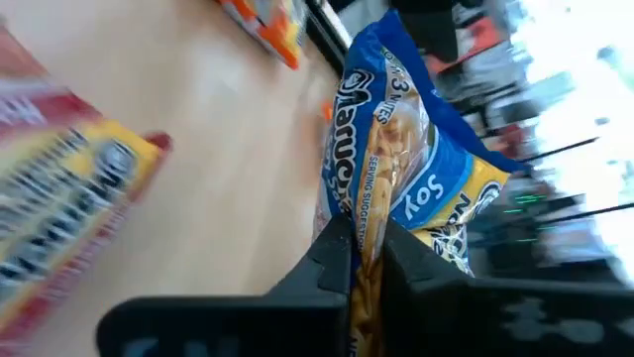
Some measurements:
Q: Along the viewing direction, how far away is the surface at (532, 133) in centimetres? Round it.
A: 334 cm.
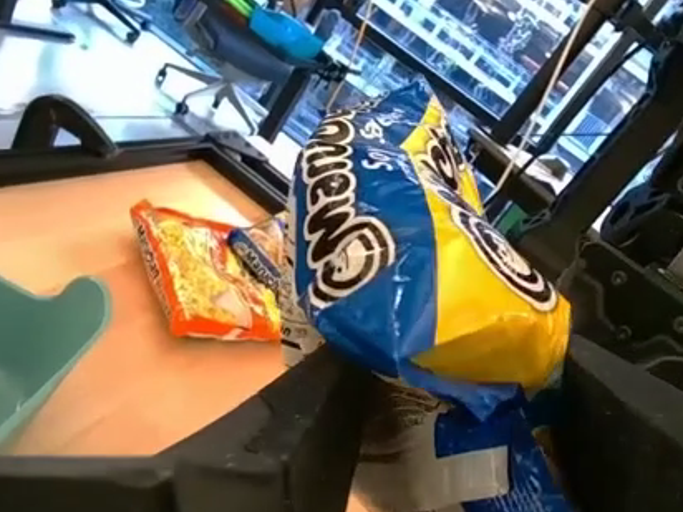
Q: Along the viewing direction, how far away is the surface at (106, 53) in centimetres? Round it.
A: 306 cm.
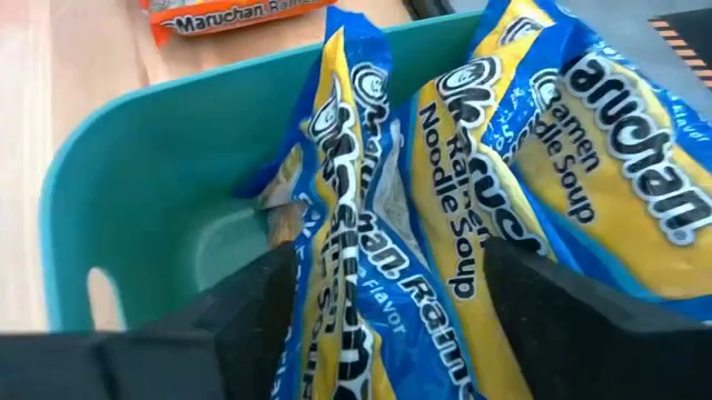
Q: Along the viewing direction, how far away is the surface at (205, 61) in centimetres? Round it.
A: 22 cm.
